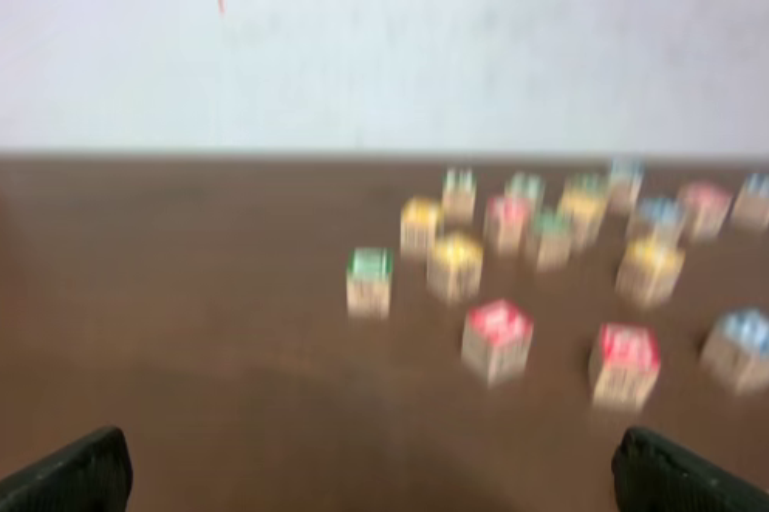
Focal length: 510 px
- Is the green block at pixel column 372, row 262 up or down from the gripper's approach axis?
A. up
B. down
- B.
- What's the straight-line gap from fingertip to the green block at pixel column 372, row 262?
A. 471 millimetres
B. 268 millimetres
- B.
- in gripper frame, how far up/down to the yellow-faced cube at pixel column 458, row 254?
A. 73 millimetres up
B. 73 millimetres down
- B.
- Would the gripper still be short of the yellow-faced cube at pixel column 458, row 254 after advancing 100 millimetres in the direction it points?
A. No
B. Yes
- B.
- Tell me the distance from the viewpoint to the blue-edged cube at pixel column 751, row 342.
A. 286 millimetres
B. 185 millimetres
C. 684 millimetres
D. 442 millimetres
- A.
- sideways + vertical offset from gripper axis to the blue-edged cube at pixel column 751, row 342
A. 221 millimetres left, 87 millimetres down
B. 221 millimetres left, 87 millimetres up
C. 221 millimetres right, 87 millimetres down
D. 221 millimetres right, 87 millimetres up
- C.
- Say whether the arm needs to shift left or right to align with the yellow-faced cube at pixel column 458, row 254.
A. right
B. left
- A.
